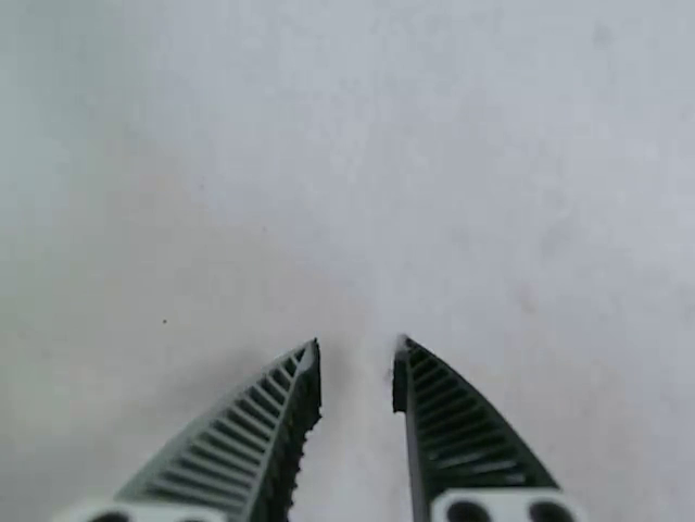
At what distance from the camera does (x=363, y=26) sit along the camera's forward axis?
15.5 centimetres

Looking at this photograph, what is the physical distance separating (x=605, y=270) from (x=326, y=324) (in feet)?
0.281

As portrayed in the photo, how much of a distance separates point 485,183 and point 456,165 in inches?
0.41

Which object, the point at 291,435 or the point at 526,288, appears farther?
the point at 526,288

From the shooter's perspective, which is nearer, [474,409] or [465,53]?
[474,409]

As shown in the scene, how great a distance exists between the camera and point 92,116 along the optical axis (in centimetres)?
15.1

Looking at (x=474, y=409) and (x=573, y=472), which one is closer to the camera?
(x=474, y=409)

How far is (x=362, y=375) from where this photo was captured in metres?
0.145

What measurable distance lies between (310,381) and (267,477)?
3.3 centimetres

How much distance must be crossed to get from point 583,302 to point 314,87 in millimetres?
105

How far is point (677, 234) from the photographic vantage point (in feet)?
0.491

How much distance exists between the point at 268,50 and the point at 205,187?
4.7cm

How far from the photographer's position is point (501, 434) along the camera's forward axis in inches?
3.62

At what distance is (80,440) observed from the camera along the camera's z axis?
0.143m

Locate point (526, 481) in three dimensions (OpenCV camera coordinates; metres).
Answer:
(0.030, 0.037, 0.082)

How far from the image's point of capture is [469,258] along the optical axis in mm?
149

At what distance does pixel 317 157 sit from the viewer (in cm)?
15.1

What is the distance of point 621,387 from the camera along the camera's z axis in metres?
0.145

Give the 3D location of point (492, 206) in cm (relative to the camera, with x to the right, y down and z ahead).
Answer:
(4.4, -1.7, 15.0)

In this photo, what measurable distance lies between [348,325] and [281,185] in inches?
1.85

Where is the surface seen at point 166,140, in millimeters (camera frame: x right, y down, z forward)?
(-55, -37, 151)
